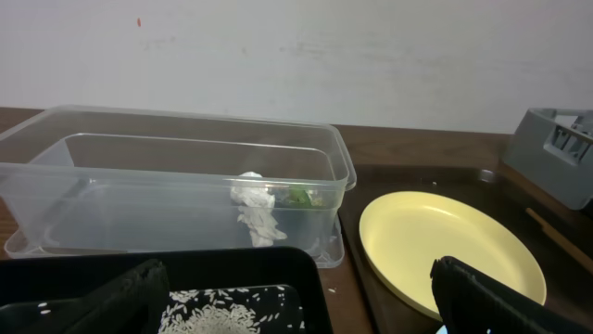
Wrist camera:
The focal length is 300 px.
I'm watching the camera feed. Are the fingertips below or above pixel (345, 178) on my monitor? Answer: In the photo, the fingertips are below pixel (345, 178).
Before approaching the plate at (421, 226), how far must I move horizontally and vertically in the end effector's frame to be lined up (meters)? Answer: Move the gripper 0.149 m to the right and 0.154 m down.
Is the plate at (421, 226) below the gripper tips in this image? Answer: No.
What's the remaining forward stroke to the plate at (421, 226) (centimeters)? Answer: Something like 22.6 cm.
